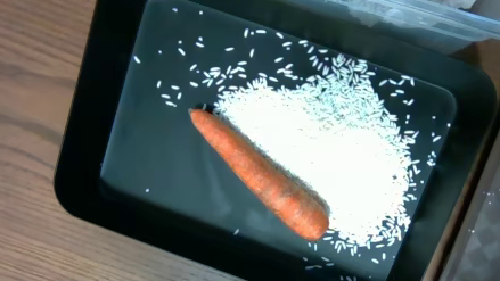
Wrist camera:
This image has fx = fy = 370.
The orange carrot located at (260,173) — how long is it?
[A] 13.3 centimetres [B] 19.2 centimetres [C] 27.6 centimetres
A
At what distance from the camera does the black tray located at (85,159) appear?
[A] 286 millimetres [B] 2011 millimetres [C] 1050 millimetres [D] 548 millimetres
A
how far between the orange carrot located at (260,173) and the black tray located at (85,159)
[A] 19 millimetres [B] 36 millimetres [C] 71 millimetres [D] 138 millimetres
D
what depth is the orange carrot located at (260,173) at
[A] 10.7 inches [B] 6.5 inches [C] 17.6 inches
A
